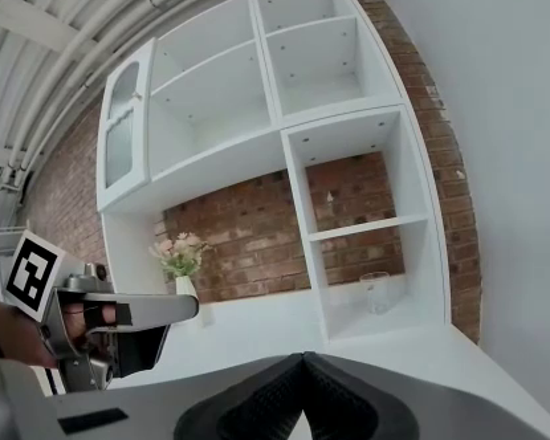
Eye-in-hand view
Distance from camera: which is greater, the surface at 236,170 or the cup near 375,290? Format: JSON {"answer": "surface at 236,170"}
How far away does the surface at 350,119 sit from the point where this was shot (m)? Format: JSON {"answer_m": 0.418}
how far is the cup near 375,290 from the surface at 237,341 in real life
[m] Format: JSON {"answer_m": 0.447}
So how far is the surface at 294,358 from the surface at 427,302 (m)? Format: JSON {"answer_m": 0.485}
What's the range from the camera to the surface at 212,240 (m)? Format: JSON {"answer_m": 0.861}
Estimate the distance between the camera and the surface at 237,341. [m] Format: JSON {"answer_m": 0.521}
